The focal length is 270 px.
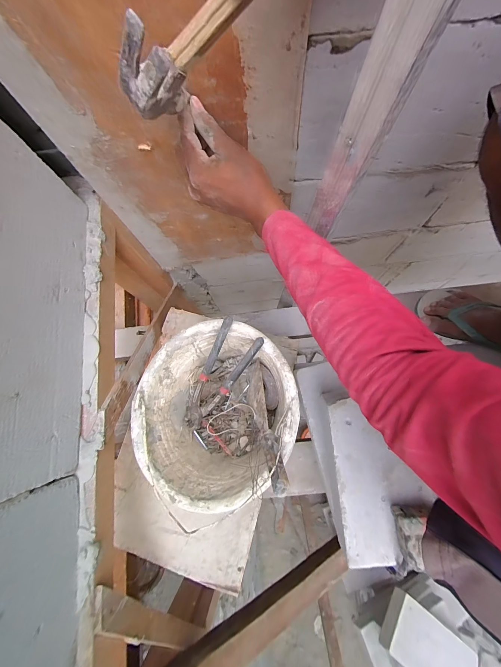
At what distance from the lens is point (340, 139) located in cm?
23.8

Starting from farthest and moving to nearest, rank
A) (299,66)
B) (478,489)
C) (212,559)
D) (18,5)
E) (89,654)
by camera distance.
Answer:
(212,559), (89,654), (299,66), (18,5), (478,489)

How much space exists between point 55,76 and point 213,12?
0.664ft

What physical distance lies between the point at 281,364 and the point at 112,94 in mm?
377

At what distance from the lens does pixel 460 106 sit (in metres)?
0.35

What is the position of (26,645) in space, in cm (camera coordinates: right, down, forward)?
(-19.7, 27.6, 26.8)

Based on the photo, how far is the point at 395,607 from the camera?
1136 millimetres

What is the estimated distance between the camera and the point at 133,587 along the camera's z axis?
1.806 ft

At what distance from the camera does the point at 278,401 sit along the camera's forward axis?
44.5 cm

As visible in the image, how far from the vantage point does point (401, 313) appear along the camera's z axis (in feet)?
0.86

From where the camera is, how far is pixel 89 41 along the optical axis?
0.25 metres

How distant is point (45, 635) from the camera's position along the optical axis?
0.28m

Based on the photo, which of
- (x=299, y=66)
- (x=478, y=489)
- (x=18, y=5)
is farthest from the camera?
(x=299, y=66)

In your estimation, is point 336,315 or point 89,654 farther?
point 89,654

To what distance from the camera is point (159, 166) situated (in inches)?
15.54

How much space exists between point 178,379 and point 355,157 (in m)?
0.41

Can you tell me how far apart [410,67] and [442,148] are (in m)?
0.35

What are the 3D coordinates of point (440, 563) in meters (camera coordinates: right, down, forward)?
(0.142, 0.170, 0.203)

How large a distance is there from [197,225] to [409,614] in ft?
5.47

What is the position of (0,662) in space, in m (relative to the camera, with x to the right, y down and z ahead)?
(-0.198, 0.261, 0.242)

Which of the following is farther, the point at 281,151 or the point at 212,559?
the point at 212,559

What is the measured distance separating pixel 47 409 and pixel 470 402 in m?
0.40

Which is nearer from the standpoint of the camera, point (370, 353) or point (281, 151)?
point (370, 353)
